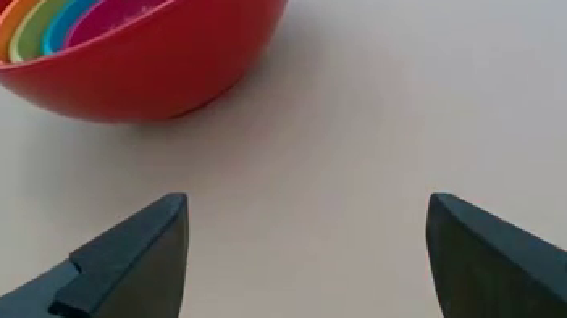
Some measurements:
Operator: Given 0.57 m, is the surface at column 401, row 4 nearer the camera than that? True or false?
Robot: True.
Operator: Which sits in front relative to the camera, the surface at column 356, row 302 or the surface at column 172, row 136? Answer in a sentence.
Robot: Of the surface at column 356, row 302 and the surface at column 172, row 136, the camera is closer to the surface at column 356, row 302.
Operator: Is the surface at column 503, row 29 at less than 0.7 m from the camera? True or false?
Robot: True.
Operator: distance the surface at column 314, row 120 and the surface at column 356, row 302
Answer in a sentence.
Robot: The distance from the surface at column 314, row 120 to the surface at column 356, row 302 is 0.134 m.
Operator: Give the depth of the surface at column 420, row 202 relative to the camera. Answer in a sentence.
Robot: The camera sees the surface at column 420, row 202 at a depth of 0.266 m.
